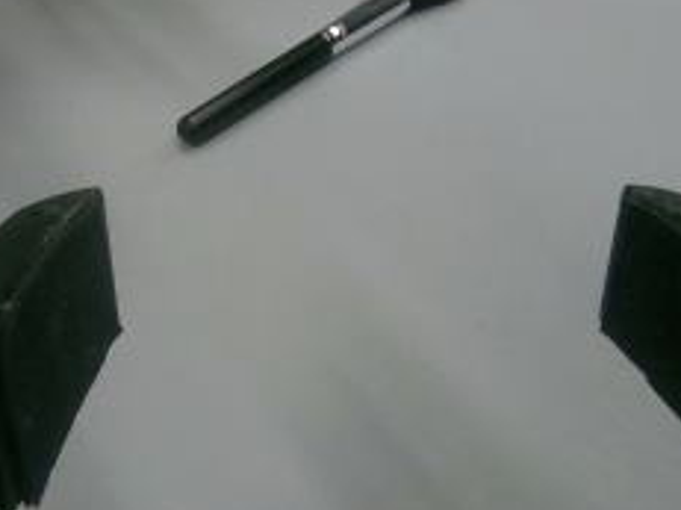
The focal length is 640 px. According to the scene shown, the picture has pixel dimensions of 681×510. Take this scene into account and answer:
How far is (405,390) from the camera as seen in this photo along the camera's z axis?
0.180m

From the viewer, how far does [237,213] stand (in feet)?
0.744

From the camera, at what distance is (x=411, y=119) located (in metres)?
0.247

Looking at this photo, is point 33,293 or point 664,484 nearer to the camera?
point 33,293

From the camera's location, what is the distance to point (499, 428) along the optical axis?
17.0cm

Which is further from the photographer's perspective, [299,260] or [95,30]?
[95,30]

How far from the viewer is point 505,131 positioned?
239 millimetres

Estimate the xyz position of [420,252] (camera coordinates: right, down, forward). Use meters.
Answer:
(0.025, -0.001, 0.209)

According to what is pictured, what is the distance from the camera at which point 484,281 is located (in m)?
0.199

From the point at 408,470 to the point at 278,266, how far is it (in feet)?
0.255

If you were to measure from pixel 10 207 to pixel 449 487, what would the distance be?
18.8 cm

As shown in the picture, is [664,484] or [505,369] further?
[505,369]

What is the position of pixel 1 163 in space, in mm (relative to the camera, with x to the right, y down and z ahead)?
(-139, -37, 255)

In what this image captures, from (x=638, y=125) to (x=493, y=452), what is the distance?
5.36 inches

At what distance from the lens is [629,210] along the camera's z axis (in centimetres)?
9.3

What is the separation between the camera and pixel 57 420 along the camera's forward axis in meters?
0.082

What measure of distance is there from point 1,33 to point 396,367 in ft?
0.886
